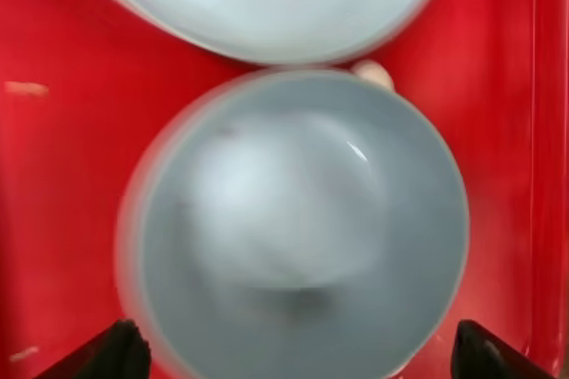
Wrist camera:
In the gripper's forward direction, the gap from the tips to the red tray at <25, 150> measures 0.08 m.
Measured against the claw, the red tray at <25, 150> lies left.
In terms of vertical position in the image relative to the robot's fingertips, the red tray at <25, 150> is further up.
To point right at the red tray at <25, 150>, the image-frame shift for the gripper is up.
